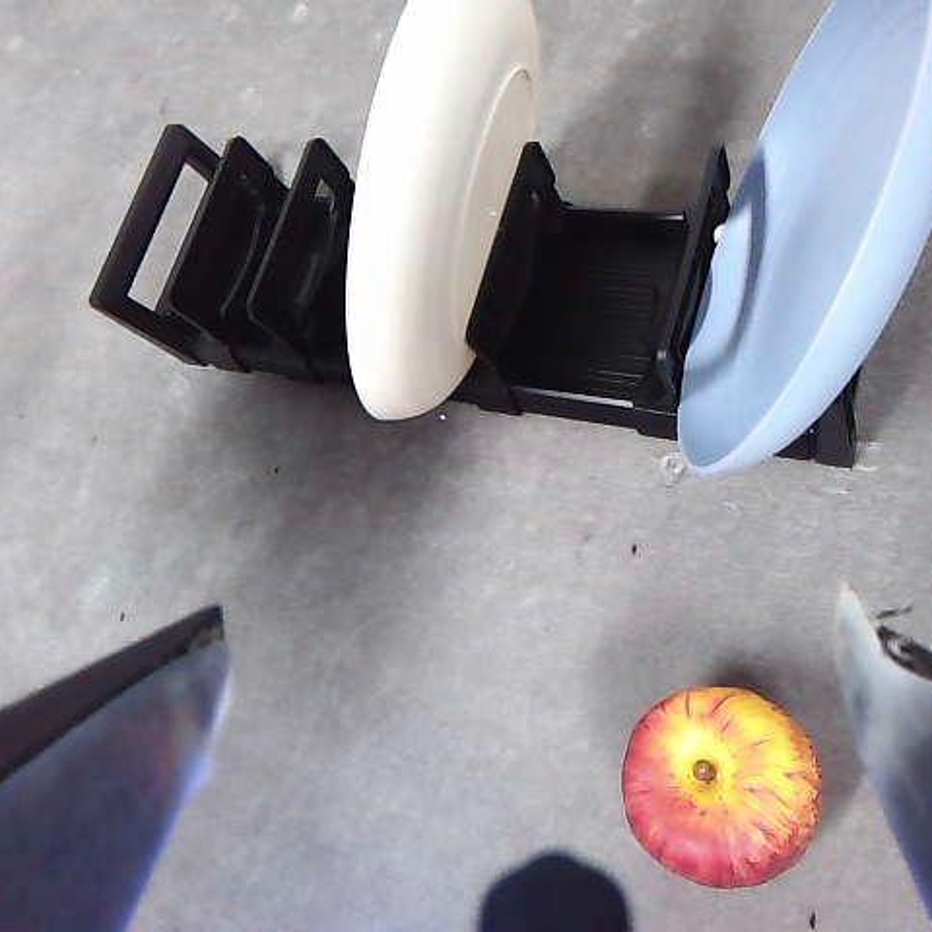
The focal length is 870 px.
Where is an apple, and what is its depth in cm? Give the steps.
Position in the image: (723, 771)
Opposite edges: (624, 787), (820, 787)
Apparent size = 820 - 624 = 196 px
Physical size ≈ 6.9 cm
Distance from the camera = focal length × physical size / apparent size = 870 × 6.9 / 196 = 30.6 cm
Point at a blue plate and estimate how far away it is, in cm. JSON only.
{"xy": [886, 117], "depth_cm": 26.1}
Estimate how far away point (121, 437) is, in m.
0.547
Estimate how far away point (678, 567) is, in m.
0.399
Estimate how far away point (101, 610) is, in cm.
50.7
